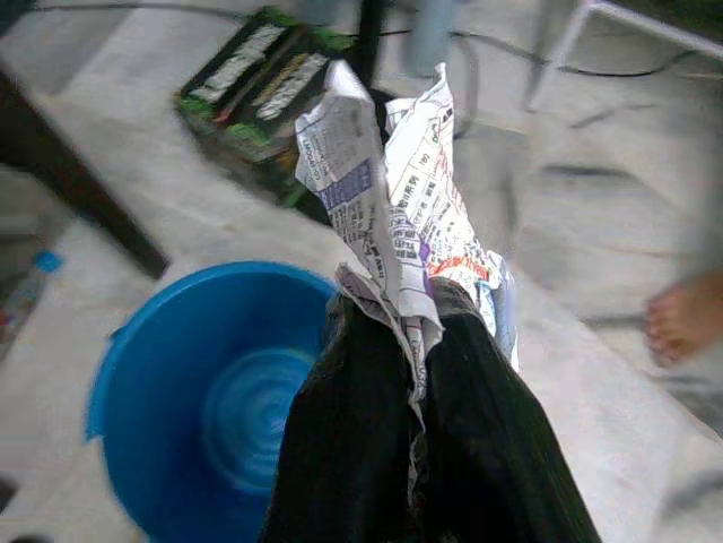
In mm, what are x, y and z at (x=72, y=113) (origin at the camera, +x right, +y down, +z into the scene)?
(-503, -268, 802)

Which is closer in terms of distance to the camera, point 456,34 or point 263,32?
point 263,32

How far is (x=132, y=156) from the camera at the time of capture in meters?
0.779

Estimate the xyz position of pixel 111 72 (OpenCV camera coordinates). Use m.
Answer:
(-0.449, -0.349, 0.825)

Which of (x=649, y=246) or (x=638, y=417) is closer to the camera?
(x=638, y=417)

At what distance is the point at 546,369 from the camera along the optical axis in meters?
0.686

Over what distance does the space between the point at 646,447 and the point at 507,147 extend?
0.524 meters

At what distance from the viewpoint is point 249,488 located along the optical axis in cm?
58.0

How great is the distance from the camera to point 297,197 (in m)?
0.727

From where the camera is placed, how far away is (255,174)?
670 millimetres

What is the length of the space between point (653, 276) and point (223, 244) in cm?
72.0

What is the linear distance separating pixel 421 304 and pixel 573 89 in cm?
96.6

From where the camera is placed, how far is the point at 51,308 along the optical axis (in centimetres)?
67.4

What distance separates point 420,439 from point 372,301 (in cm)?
2.1

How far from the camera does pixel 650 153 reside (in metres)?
0.846

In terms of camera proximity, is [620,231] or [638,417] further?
[620,231]

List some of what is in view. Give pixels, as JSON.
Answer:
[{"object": "crumpled paper", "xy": [390, 216]}]

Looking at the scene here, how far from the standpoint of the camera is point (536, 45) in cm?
90.2
